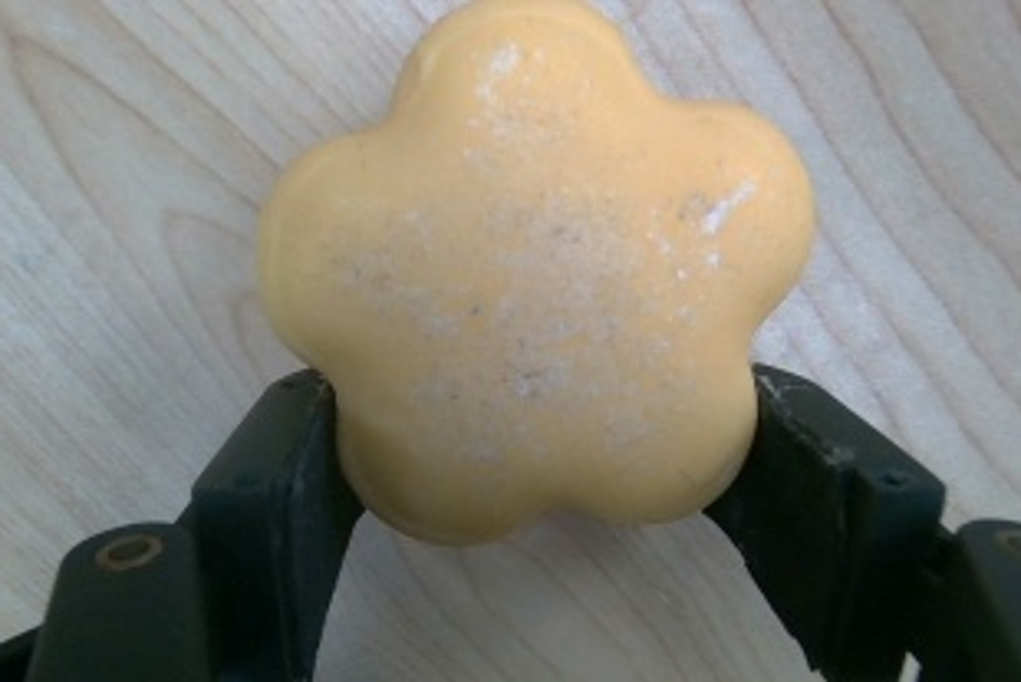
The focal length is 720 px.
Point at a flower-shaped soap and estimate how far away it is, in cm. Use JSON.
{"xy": [535, 248], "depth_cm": 6.8}
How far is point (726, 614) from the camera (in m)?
0.121
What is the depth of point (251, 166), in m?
0.105
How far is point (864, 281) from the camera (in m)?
0.110
